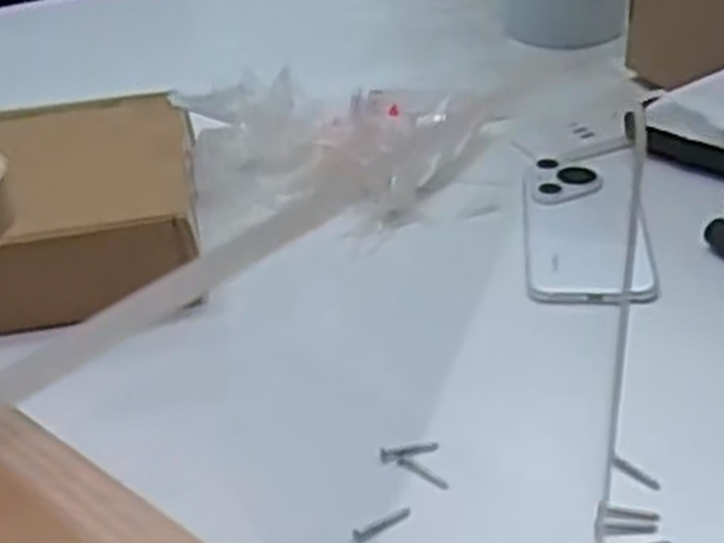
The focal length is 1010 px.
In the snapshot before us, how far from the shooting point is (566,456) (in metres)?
0.469

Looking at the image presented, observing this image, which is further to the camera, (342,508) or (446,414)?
(446,414)

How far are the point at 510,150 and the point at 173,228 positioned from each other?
25.3 cm

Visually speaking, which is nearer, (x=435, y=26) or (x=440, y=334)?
(x=440, y=334)

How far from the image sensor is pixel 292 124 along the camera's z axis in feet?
2.365

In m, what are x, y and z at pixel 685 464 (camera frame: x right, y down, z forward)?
(0.147, 0.088, 0.466)

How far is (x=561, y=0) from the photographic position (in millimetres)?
930

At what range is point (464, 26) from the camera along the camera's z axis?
3.299ft

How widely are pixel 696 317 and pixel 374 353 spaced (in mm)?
178

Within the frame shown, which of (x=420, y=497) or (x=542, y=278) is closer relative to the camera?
(x=420, y=497)

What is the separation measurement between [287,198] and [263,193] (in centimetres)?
1.7

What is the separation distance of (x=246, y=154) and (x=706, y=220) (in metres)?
0.304

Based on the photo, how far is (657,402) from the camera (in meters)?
0.498

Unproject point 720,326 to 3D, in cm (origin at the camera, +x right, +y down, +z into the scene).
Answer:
(19.2, 3.0, 55.1)

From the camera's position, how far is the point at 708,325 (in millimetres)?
554

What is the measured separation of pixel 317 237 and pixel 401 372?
0.144 meters

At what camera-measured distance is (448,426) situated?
0.487 m

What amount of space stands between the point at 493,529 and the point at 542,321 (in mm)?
151

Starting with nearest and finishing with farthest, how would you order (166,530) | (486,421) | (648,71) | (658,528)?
(166,530), (658,528), (486,421), (648,71)

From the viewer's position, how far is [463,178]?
26.98 inches

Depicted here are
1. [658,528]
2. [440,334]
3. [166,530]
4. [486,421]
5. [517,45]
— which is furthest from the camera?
[517,45]

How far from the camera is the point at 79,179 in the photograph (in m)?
0.602

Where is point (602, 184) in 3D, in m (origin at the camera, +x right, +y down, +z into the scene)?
(0.156, -0.056, 0.663)
